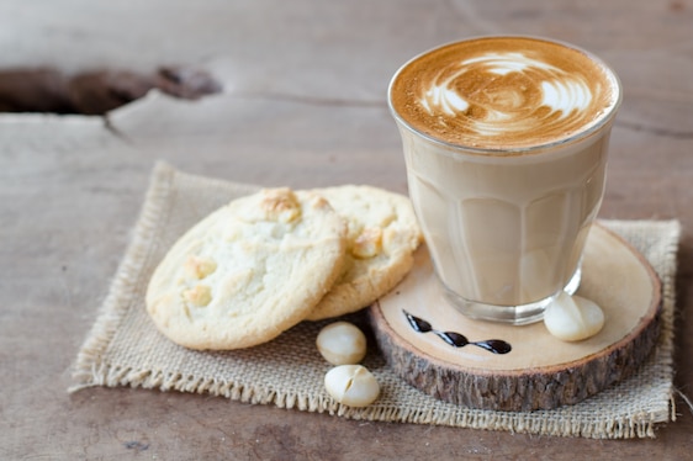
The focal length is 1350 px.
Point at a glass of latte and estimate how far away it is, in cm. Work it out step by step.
Location: (504, 167)
Edges: (504, 38), (509, 322)
Apparent size = sqrt((509 - 504)^2 + (322 - 38)^2) = 284 px
Physical size ≈ 10.1 cm
Depth = focal length * physical size / apparent size = 1350 * 10.1 / 284 = 48.0 cm
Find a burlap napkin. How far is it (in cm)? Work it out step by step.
Location: (299, 355)
Edges: (101, 311), (668, 385)
Apparent size = sqrt((668 - 101)^2 + (385 - 311)^2) = 572 px
Physical size ≈ 21.5 cm
Depth = focal length * physical size / apparent size = 1350 * 21.5 / 572 = 50.7 cm
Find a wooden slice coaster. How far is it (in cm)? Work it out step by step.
Location: (522, 350)
Edges: (384, 353), (657, 318)
Apparent size = sqrt((657 - 384)^2 + (353 - 318)^2) = 275 px
Physical size ≈ 10.0 cm
Depth = focal length * physical size / apparent size = 1350 * 10.0 / 275 = 49.1 cm
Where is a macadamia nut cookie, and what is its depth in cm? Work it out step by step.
Location: (249, 270)
Edges: (155, 324), (340, 218)
Apparent size = sqrt((340 - 155)^2 + (324 - 218)^2) = 213 px
Physical size ≈ 8.1 cm
Depth = focal length * physical size / apparent size = 1350 * 8.1 / 213 = 51.3 cm
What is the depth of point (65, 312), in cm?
54.3
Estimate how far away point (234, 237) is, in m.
0.527
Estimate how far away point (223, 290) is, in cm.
50.6
